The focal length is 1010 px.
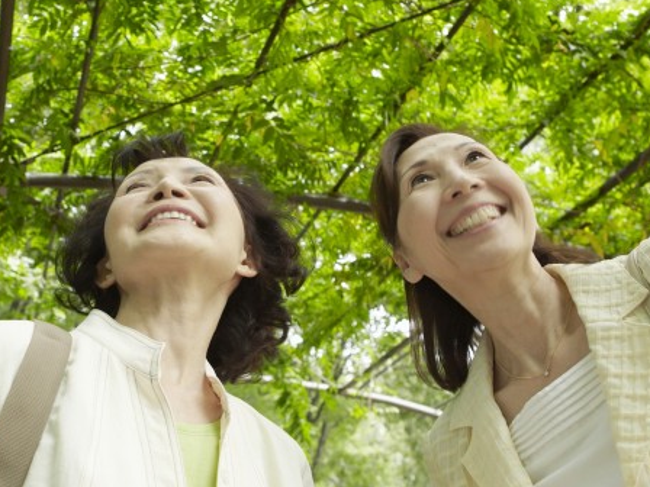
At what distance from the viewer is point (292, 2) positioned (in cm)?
276

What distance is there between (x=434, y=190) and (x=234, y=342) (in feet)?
1.85

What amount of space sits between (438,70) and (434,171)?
127 cm

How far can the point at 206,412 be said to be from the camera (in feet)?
5.43

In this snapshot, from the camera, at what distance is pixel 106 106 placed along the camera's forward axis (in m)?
3.21

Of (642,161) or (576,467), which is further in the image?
(642,161)

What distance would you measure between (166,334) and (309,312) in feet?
9.35

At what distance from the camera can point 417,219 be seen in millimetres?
1704

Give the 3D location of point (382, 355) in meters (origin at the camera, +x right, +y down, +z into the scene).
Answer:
(0.33, 0.65, 5.93)

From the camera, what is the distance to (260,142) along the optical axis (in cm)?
335

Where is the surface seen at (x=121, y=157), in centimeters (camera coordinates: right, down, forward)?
(-44, -18, 212)

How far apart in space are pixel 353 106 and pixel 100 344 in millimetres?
1828

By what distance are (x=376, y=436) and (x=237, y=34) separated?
25.5 ft

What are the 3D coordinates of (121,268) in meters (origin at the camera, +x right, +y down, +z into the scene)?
(-0.34, 0.04, 1.67)

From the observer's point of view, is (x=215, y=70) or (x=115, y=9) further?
(x=215, y=70)

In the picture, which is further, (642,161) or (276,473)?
(642,161)

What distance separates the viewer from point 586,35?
3198 millimetres

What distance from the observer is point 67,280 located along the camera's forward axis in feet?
6.54

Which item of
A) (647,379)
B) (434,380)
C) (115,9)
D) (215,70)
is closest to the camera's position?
(647,379)

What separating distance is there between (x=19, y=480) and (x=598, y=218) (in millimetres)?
2706

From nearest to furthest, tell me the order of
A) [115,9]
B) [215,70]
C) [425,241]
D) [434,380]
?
[425,241] < [434,380] < [115,9] < [215,70]

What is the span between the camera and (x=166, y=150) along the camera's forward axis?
207 cm

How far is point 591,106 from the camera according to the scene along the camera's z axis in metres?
3.30
